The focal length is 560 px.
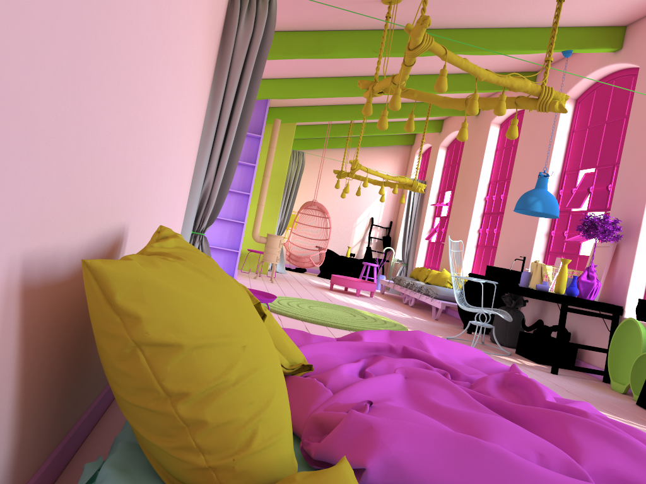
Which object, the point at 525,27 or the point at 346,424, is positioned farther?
the point at 525,27

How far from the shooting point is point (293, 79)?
322 inches

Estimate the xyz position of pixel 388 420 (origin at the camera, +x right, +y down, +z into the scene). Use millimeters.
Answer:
(187, 488, 1588)

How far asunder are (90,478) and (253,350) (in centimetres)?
58

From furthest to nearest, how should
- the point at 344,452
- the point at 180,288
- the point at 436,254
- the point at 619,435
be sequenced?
the point at 436,254 → the point at 619,435 → the point at 344,452 → the point at 180,288

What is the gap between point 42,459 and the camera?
157 cm

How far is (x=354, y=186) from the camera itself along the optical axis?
14731 mm

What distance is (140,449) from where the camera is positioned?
1556mm

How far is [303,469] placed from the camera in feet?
5.33

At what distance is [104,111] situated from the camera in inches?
59.7

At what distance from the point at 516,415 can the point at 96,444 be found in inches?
60.5

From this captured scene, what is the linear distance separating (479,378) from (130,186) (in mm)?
1641

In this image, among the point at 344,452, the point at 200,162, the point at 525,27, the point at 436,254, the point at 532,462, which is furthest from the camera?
the point at 436,254

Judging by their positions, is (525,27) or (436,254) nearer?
(525,27)

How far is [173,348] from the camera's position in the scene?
123cm

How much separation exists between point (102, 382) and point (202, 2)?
78.7 inches

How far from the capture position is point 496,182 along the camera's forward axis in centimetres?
989

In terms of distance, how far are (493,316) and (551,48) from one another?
13.8 feet

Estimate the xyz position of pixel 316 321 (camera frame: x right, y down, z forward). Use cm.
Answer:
(-7, 77, 595)

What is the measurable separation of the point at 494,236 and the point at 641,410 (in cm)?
513

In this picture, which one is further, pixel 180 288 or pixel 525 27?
pixel 525 27

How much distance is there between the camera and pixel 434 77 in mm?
8485

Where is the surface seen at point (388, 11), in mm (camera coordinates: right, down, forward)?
(635, -2304, 5439)
